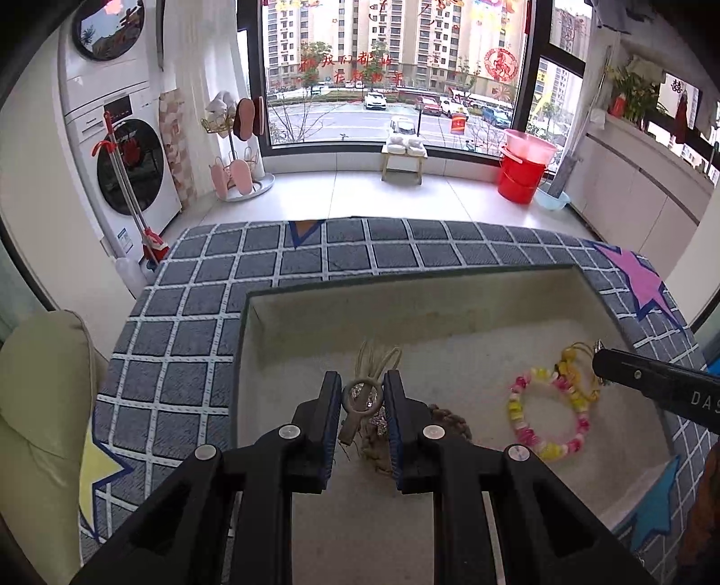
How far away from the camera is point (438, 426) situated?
0.265ft

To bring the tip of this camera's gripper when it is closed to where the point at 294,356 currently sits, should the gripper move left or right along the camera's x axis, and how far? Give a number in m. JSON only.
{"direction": "left", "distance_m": 0.045}

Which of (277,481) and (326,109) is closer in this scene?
(277,481)

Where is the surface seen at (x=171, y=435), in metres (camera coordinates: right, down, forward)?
(-0.125, 0.083, 0.135)

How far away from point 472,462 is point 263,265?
0.750ft

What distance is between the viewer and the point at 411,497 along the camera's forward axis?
121 mm

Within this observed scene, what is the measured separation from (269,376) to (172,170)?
1.666 m

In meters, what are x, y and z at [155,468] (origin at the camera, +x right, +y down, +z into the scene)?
(-0.134, 0.103, 0.118)

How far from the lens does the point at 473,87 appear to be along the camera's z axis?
4.153 ft

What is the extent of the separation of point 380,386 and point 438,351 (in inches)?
2.85

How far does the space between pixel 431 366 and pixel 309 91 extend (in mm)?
1851

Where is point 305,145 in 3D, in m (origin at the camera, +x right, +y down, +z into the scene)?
(-0.377, -1.066, 1.571)

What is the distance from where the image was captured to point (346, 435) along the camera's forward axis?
0.115m

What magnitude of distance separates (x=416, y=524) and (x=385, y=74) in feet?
6.316

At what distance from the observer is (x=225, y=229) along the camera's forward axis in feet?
0.908

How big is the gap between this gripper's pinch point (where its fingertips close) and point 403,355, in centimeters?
5.6

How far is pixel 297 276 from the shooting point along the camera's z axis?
23.2 centimetres

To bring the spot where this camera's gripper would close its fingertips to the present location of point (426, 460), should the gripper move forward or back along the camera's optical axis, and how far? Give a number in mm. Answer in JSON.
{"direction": "back", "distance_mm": 59}

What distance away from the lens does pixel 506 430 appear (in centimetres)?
14.4

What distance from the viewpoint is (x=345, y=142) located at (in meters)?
1.579

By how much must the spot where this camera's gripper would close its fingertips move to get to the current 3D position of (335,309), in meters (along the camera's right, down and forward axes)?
(-0.018, -0.034, 0.055)

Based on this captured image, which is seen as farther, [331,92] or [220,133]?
[331,92]

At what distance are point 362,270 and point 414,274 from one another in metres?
0.061

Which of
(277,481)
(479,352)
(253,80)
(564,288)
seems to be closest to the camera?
(277,481)

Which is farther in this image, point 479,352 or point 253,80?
point 253,80

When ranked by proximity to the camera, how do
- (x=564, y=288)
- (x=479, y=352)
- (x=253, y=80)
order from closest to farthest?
(x=479, y=352), (x=564, y=288), (x=253, y=80)

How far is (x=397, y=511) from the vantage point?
116mm
